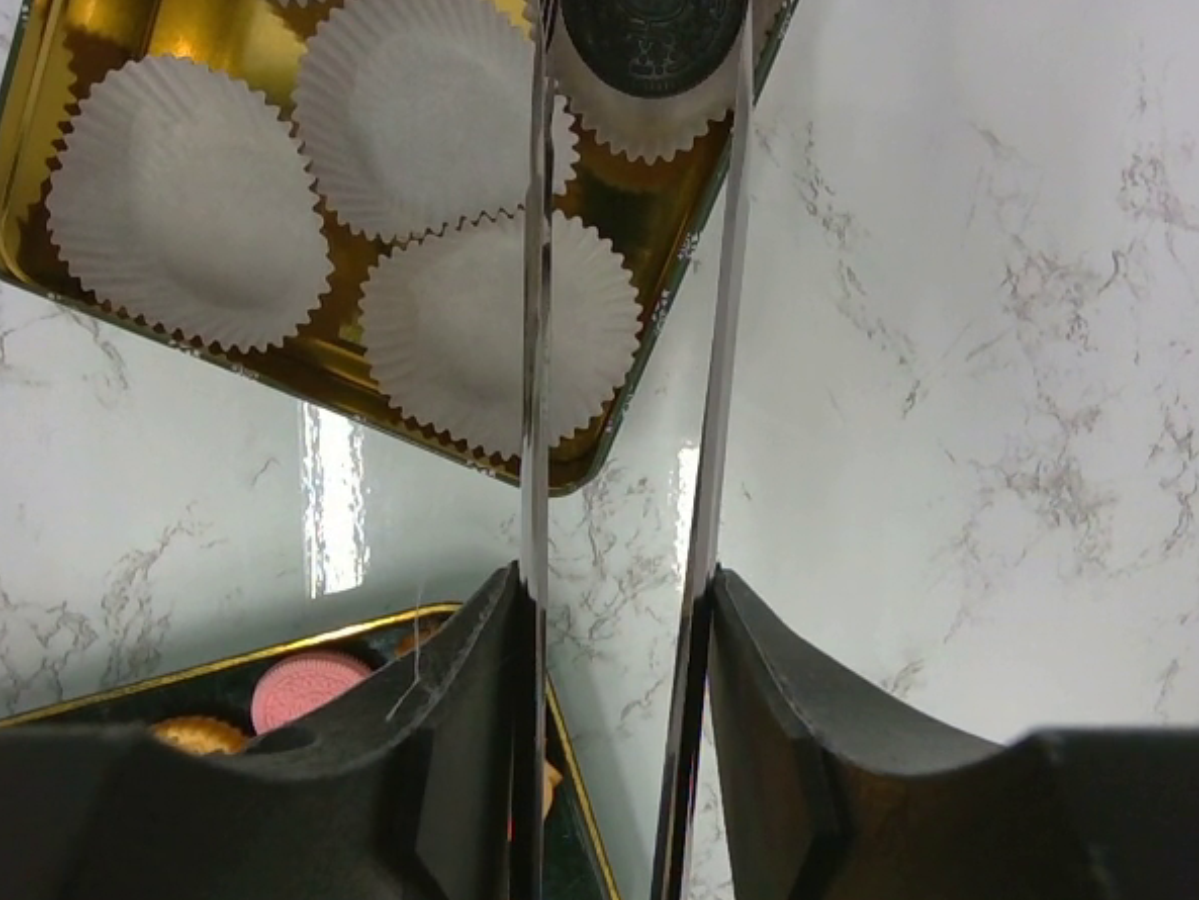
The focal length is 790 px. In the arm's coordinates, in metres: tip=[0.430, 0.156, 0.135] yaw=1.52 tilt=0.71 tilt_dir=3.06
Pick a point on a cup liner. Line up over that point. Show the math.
Cup liner: pixel (656, 124)
Spot straight below the gripper: (605, 486)
Error right in the picture ≈ 0.014 m
Error up in the picture ≈ 0.105 m
Picture right, in the arm's axes = (cos(yaw), sin(yaw)) = (cos(1.52), sin(1.52)) = (0.051, 0.999)
Picture up, in the arm's axes = (-sin(yaw), cos(yaw)) = (-0.999, 0.051)
Move = error right × picture right + error up × picture up = 0.014 × (0.051, 0.999) + 0.105 × (-0.999, 0.051) = (-0.104, 0.019) m
Target = tip + move = (0.430, 0.156) + (-0.104, 0.019) = (0.326, 0.175) m
Distance to move = √((-0.104)² + 0.019²) = 0.106 m
Lined up before the move (within 0.02 m)? 0.106 ≥ 0.02, so no
